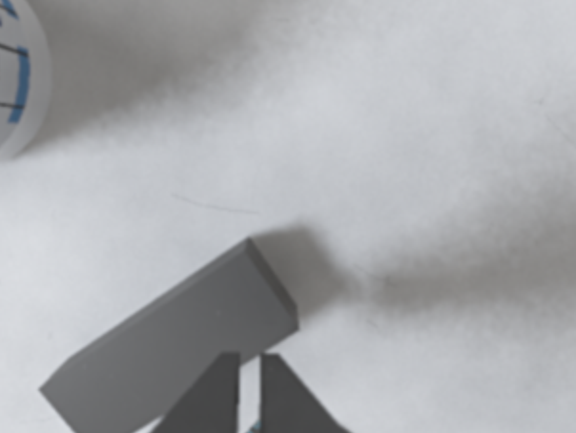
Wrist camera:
- How far away from the viewer does the spot at (456,33) sit?
(1) 16.3 centimeters (2) 46.7 centimeters (3) 79.2 centimeters (4) 27.6 centimeters
- (1)
- Give the depth of the block located at (170,348) relative to the camera.
(1) 66.3 centimeters (2) 14.8 centimeters (3) 31.3 centimeters
- (2)
- How far would I have to move to get from the spot at (81,144) to the spot at (315,56) in a straight line?
(1) 5.0 centimeters (2) 7.4 centimeters (3) 10.8 centimeters
- (2)
- the depth at the spot at (94,422)?
(1) 15.0 centimeters (2) 7.3 centimeters
- (1)
- Distance of the spot at (452,372) relative to the block located at (170,348)?
(1) 44.2 centimeters (2) 4.2 centimeters (3) 20.2 centimeters (4) 9.2 centimeters
- (4)
- What's the distance to the spot at (351,248) from the camera position?
(1) 3.6 centimeters (2) 7.8 centimeters (3) 36.7 centimeters (4) 17.0 centimeters
- (4)
- Next, the distance between the spot at (498,121) and the spot at (456,33).
(1) 4.7 centimeters (2) 2.7 centimeters
- (2)
